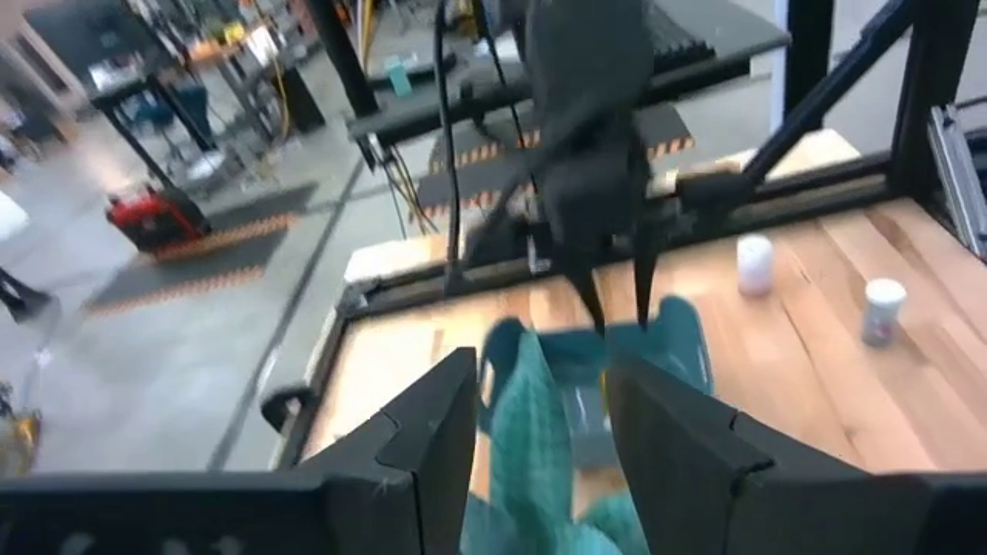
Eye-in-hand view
Question: Distance from the end of the fingers to the small bottle located at (x=885, y=293), please.
A) 0.304 metres
B) 0.616 metres
C) 0.213 metres
D) 0.433 metres
Answer: D

